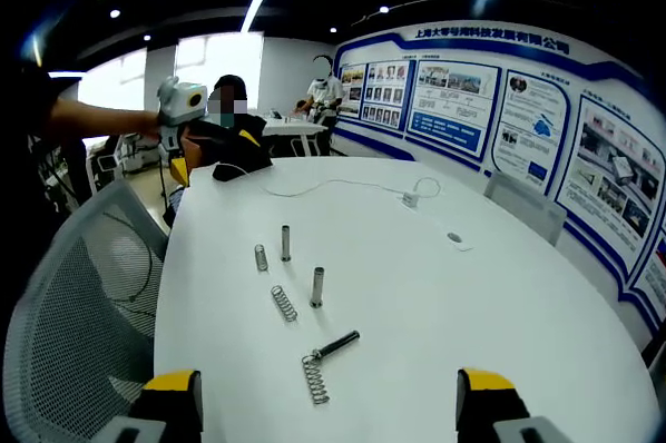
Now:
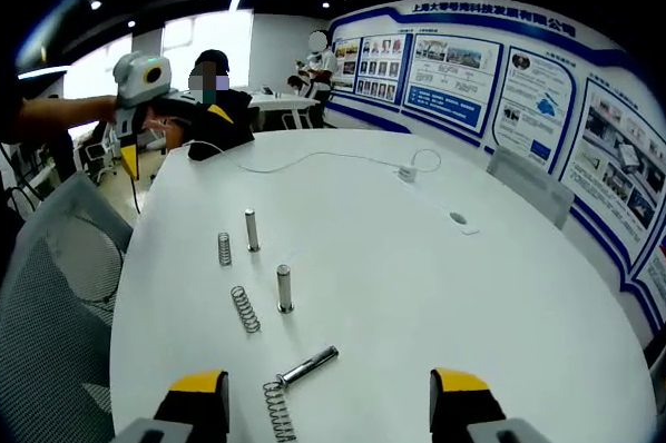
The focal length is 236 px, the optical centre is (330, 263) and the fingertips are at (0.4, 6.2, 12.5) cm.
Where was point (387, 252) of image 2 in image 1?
[395, 264]
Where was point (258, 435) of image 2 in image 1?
[297, 399]
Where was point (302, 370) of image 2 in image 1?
[333, 347]
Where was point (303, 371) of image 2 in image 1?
[333, 347]
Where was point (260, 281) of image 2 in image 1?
[293, 283]
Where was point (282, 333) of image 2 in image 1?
[314, 322]
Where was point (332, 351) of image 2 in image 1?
[355, 333]
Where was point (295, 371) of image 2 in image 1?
[327, 347]
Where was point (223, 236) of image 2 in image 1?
[259, 247]
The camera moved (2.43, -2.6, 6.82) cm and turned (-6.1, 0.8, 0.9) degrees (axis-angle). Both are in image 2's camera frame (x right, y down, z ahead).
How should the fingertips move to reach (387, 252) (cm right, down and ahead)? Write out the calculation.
Same point in image 1: (395, 264)
Lens distortion: small
Corrected for the turn = (395, 264) rotated by (6.1, -0.8, -0.9) degrees = (392, 238)
Parallax in y = 238 - 252 = -14 px
Pixels from centre = 238 - 263 = -25 px
Depth = (focal length * move down - pixels from centre * move ahead) / parallax = (236 * (-2.6) - (-25) * 6.82) / (-14) = (-613.6 - (-170.5)) / (-14) = -443.1 / (-14) = 31.7 cm
Right of the camera: about 7.8 cm
Down from the camera: about -1.6 cm
Offset = (right, down, depth) - fingertips = (7.8, -1.6, 31.7) - (0.4, 6.2, 12.5) = (7.4, -7.8, 19.2) cm
Between the fingers? no
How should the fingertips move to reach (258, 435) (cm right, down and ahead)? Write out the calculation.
Same point in image 1: (297, 399)
Lens distortion: too large to triangulate
Estimated depth: about 14.4 cm
Right of the camera: about -5.7 cm
Down from the camera: about 13.7 cm
Offset = (right, down, depth) - fingertips = (-5.7, 13.7, 14.4) - (0.4, 6.2, 12.5) = (-6.1, 7.5, 1.9) cm
Between the fingers? no
